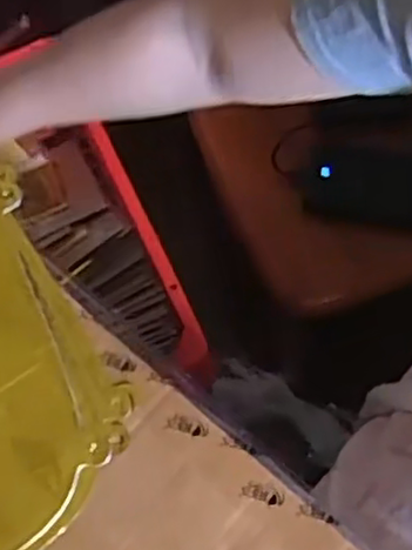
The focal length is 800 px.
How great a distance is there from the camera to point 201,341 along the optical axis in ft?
2.259

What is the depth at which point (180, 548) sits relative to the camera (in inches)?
15.42

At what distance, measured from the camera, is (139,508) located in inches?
15.72

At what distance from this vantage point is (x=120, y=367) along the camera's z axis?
1.398 feet

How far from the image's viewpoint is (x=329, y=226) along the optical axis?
0.812 meters

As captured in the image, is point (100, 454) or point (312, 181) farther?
point (312, 181)

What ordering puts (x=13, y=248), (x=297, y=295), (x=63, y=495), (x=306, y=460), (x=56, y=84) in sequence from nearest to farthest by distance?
(x=63, y=495) < (x=13, y=248) < (x=56, y=84) < (x=297, y=295) < (x=306, y=460)

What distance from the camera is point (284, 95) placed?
0.440 meters

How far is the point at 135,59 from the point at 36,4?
1447mm

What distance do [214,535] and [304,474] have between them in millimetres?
775

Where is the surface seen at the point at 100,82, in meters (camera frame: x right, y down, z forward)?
(-0.066, -0.120, 0.515)

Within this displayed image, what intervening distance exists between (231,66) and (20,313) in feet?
0.583

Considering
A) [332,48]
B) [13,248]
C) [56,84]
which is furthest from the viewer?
[56,84]

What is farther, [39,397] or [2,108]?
[2,108]

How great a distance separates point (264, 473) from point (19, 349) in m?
0.148

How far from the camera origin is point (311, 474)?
44.78 inches

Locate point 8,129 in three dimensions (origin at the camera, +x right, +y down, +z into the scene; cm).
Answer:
(-13.4, -9.8, 56.2)

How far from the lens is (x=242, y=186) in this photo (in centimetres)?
80.2

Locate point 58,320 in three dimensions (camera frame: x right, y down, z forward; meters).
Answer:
(-0.079, 0.025, 0.436)

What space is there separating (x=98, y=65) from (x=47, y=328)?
176 millimetres

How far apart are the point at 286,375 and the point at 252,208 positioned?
0.472 meters

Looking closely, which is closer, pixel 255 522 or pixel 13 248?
pixel 255 522

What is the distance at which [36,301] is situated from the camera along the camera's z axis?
440 millimetres
